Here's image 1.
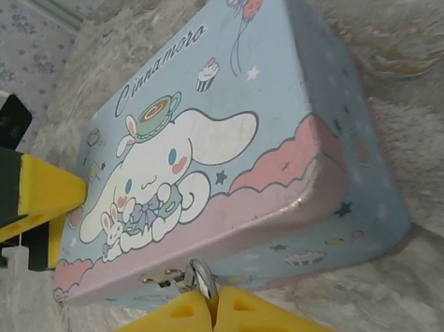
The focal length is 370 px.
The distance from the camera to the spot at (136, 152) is 18.6 cm.
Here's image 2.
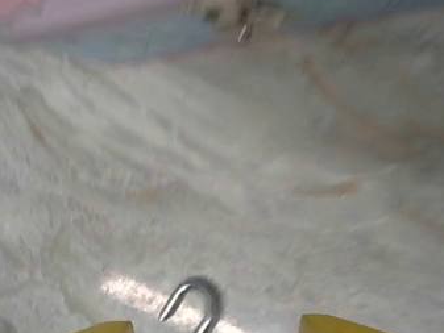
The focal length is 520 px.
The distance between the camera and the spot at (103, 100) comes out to 22.8 cm.
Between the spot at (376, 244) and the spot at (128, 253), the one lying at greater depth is the spot at (128, 253).
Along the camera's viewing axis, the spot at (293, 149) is 19.7 cm out.
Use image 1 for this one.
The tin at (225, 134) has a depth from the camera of 13.7 cm.
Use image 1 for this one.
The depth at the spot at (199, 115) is 15.4 cm.
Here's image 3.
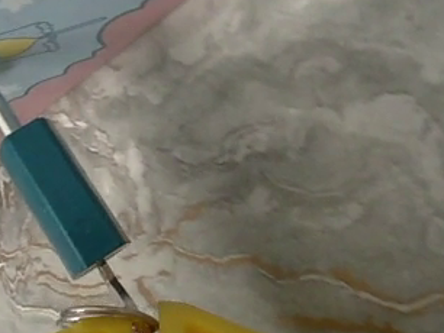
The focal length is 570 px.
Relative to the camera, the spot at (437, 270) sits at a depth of 8.4 cm.
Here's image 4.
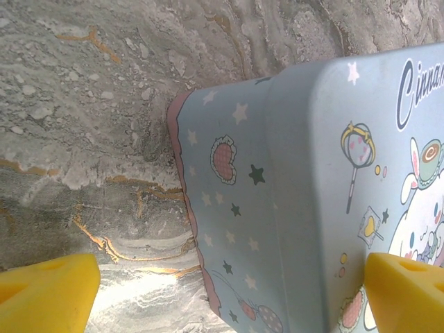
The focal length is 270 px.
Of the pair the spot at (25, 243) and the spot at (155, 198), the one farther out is the spot at (155, 198).
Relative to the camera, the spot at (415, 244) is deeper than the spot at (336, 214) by 5.3 cm.
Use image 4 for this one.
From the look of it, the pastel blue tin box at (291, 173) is 7.1 cm from the camera.
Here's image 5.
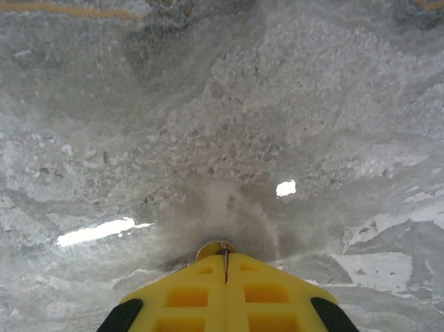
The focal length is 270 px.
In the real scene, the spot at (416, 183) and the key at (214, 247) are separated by 7.1 cm, point to point.
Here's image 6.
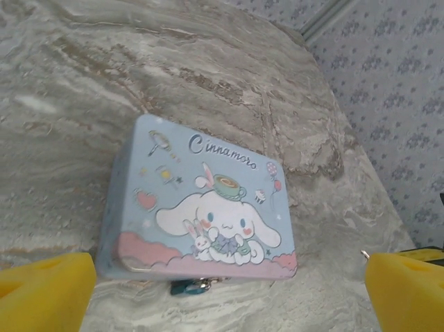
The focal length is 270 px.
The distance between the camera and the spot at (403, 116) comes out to 67.2 cm.
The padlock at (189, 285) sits 23.8 cm from the camera.
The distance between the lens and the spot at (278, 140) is 47.2 cm.
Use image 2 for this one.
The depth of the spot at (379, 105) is 18.5 cm.
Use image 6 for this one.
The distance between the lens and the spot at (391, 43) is 67.1 cm.
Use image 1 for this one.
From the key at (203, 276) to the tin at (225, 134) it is 6.1 cm.
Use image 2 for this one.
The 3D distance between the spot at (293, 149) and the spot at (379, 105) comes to 3.5 cm.
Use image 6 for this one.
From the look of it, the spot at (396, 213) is 64.2 cm from the camera.
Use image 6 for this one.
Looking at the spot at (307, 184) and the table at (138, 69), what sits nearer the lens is the table at (138, 69).
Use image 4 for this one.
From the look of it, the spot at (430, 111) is 10.9 cm from the camera.
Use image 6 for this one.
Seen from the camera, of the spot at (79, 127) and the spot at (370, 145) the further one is the spot at (370, 145).
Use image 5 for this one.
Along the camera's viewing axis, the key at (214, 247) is 9.3 cm out.
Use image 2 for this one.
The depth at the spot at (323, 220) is 19.3 cm.
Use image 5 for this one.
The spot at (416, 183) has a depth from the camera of 8.9 cm.
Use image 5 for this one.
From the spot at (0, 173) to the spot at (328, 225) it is 10.4 cm.
